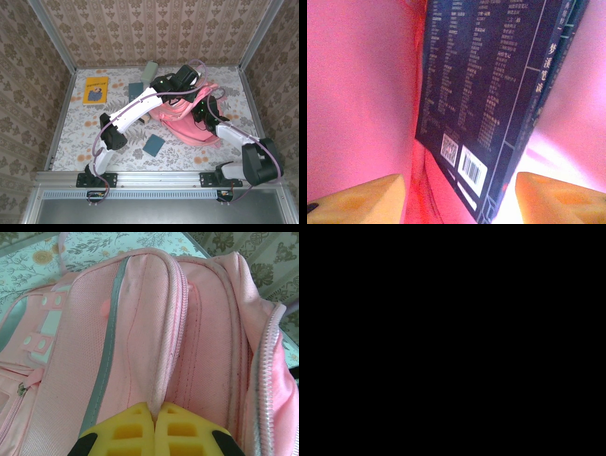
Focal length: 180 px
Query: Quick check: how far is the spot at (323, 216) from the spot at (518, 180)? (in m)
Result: 0.079
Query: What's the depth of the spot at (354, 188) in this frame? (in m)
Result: 0.074
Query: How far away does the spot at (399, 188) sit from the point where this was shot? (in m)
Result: 0.086
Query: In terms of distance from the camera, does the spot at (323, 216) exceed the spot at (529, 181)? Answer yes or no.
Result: No.
